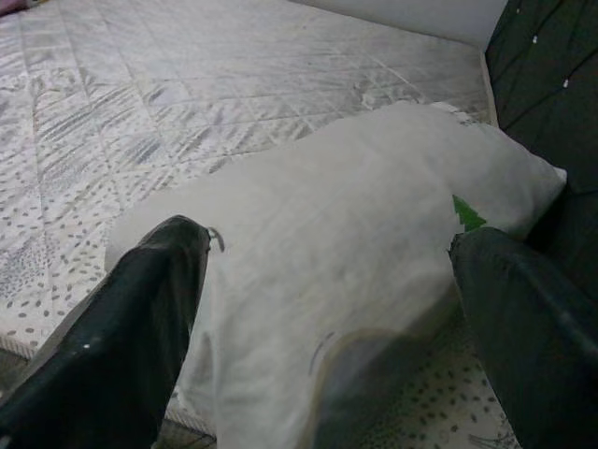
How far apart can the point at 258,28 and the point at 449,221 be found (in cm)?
94.6

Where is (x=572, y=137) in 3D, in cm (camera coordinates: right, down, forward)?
(40.1, -12.2, 55.8)

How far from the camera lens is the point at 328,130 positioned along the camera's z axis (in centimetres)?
51.8

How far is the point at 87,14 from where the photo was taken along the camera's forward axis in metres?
1.002

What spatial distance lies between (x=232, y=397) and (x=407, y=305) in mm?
164

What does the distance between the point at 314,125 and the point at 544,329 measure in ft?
2.417

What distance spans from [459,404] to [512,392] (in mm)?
394

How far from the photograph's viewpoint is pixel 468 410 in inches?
16.03

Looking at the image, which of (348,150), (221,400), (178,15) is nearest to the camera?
(221,400)

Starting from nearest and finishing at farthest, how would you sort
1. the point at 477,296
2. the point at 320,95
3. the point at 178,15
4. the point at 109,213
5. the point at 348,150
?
the point at 477,296
the point at 348,150
the point at 109,213
the point at 320,95
the point at 178,15

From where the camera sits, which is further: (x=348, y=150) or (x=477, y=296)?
(x=348, y=150)

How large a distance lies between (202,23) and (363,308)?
3.370ft

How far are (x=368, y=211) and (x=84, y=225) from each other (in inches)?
15.16

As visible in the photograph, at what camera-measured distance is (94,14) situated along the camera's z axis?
100.8 cm

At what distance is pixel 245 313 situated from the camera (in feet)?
0.993

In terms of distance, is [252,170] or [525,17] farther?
[525,17]

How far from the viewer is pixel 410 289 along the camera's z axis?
0.339 metres

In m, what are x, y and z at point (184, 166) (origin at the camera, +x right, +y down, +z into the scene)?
(-0.191, -0.090, 0.625)

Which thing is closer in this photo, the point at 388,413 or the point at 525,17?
the point at 388,413

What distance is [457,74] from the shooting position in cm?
105.4

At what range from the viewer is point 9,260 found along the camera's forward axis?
458 millimetres

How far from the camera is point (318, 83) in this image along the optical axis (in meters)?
0.904

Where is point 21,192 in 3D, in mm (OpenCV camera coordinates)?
(-397, -40, 538)
